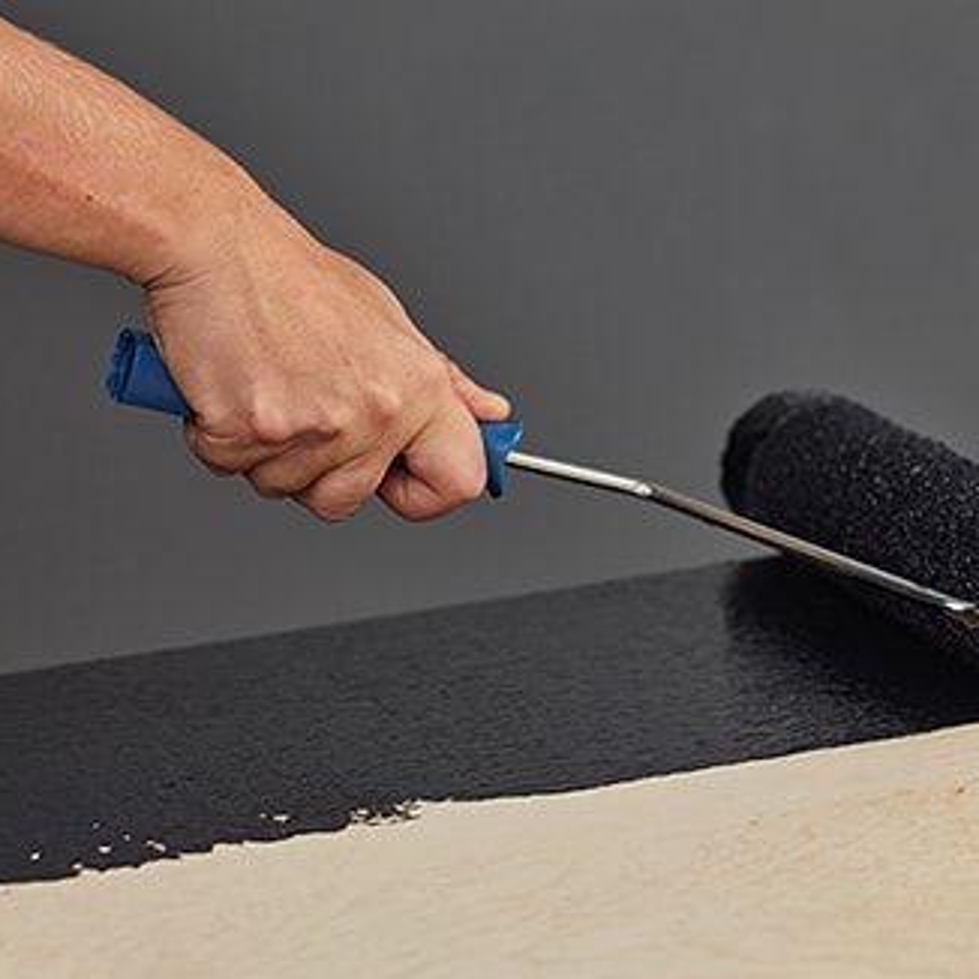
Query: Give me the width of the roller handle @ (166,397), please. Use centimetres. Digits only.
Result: 2.7
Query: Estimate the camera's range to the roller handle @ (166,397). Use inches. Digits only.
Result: 53.4
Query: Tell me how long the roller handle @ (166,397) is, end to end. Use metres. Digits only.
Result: 0.124
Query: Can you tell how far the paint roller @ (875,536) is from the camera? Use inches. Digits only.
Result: 57.6
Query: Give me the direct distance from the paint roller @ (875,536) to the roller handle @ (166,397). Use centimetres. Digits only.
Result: 24.5
